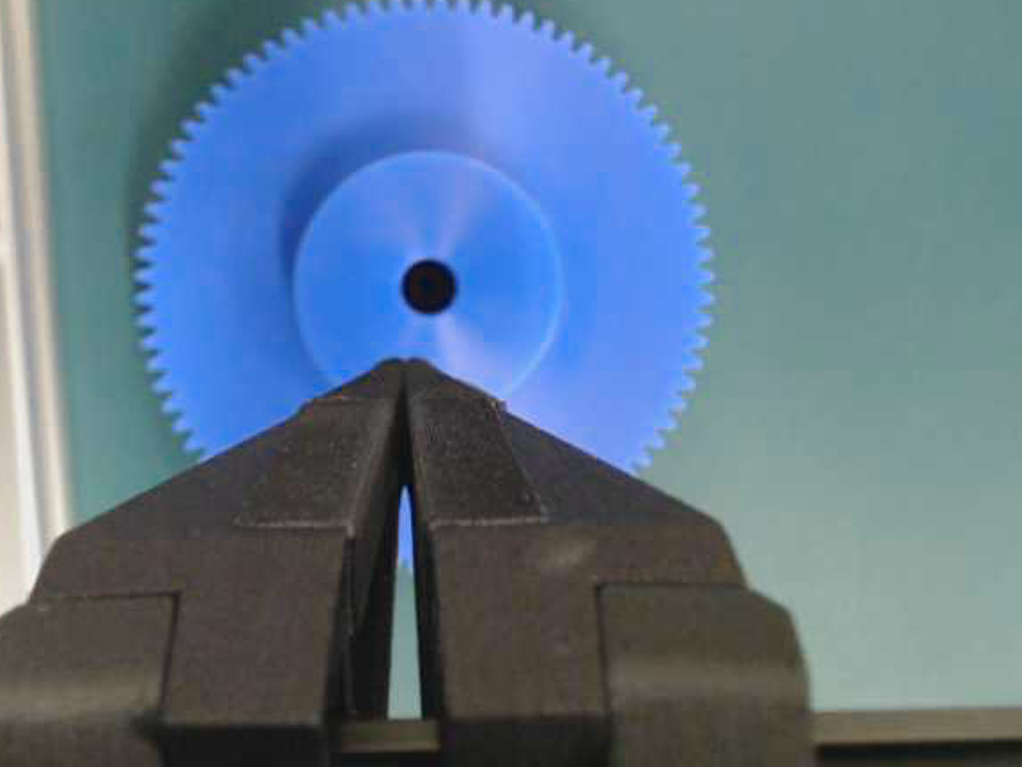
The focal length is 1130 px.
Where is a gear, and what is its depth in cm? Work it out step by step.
Location: (431, 183)
Opposite edges: (150, 221), (705, 235)
Size in pixels = √((705 - 150)² + (235 - 221)²) = 555 px
Physical size ≈ 12.0 cm
Depth = focal length · physical size / size in pixels = 1130 · 12.0 / 555 = 24.4 cm
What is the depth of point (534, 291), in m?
0.236
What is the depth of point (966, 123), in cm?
26.0
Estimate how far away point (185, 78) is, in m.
0.253
